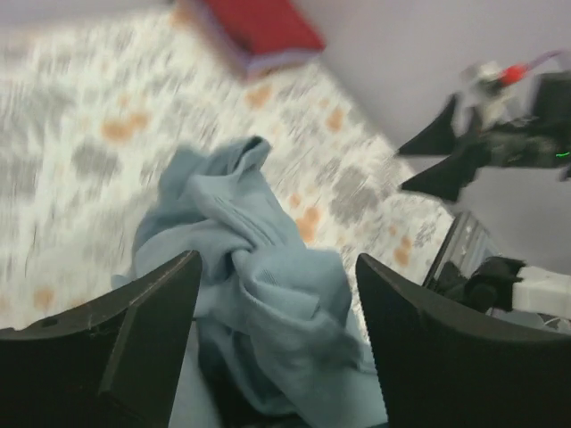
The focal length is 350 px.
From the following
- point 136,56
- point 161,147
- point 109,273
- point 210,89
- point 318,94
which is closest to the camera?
point 109,273

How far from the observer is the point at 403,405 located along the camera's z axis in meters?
0.093

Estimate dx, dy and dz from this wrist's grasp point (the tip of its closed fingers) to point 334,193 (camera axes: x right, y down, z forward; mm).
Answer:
(99, -59, 466)

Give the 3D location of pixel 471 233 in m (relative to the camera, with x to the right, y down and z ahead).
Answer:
(0.440, 0.036, 0.792)

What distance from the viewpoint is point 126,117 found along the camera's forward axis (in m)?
0.473

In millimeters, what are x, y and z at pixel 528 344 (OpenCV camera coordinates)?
(34, 17, 47)

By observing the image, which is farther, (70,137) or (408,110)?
(408,110)

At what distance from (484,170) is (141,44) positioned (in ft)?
2.408

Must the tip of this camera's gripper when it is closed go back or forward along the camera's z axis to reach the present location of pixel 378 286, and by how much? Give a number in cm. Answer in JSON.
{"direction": "back", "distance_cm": 3.4}

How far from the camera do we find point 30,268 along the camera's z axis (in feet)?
1.159

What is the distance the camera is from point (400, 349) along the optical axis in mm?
96

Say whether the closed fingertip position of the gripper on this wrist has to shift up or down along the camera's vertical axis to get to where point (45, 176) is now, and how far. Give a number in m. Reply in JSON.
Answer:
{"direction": "up", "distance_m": 0.064}

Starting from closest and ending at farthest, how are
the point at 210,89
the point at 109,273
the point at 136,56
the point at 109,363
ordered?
1. the point at 109,363
2. the point at 109,273
3. the point at 136,56
4. the point at 210,89

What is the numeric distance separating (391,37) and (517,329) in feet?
2.593

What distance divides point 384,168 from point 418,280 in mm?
232

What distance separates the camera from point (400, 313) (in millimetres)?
96

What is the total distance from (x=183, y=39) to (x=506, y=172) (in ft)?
2.318

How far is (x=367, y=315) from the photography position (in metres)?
0.130

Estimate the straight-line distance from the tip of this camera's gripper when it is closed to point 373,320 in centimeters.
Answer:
4.8

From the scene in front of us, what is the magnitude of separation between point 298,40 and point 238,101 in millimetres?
224

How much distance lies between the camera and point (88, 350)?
0.066m

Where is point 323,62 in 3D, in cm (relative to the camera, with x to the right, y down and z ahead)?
(9.7, -33.5, 75.6)

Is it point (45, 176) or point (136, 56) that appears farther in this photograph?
point (136, 56)

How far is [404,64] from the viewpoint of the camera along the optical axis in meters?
0.741

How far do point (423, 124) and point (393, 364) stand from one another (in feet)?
2.597

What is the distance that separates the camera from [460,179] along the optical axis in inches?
17.93
